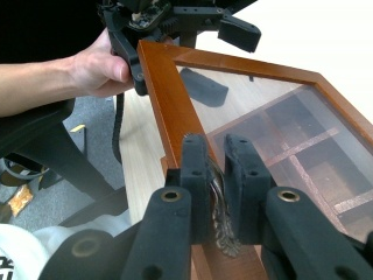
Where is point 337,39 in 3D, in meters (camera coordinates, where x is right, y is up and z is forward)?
(0.216, 0.144, 0.355)

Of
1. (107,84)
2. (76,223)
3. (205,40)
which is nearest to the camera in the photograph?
(107,84)

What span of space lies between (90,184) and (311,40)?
1.670 ft

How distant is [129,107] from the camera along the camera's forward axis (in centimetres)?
46.3

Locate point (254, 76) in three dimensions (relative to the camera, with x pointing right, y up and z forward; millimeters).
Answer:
(63, 59, 232)

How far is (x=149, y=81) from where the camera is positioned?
0.17m

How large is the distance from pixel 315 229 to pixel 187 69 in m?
0.16

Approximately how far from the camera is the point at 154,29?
229mm

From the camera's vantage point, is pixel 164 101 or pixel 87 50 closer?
pixel 164 101

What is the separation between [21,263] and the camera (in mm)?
346

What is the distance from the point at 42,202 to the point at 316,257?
1762 mm

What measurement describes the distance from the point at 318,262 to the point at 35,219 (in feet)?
5.73

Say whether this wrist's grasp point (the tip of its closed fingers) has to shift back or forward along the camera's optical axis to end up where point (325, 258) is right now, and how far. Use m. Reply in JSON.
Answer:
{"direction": "back", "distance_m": 0.063}

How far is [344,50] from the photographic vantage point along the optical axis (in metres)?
0.34

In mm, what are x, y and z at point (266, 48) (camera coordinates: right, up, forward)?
(128, 147, 402)

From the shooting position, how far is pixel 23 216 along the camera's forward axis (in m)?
1.53

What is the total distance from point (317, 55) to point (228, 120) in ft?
0.84

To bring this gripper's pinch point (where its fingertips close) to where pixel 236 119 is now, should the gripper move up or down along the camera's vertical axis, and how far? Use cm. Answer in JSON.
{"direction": "up", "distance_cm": 2.1}

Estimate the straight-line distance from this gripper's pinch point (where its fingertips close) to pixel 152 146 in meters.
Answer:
0.29

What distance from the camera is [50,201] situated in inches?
59.49

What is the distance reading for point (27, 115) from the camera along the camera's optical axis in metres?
0.39

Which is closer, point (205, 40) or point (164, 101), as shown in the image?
point (164, 101)

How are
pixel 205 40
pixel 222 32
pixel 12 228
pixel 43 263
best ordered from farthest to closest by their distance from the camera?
pixel 205 40
pixel 12 228
pixel 43 263
pixel 222 32

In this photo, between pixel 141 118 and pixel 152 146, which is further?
pixel 141 118

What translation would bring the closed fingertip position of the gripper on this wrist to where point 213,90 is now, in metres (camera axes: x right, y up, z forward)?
(0.010, 0.045, 0.083)

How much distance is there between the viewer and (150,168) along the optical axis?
370 millimetres
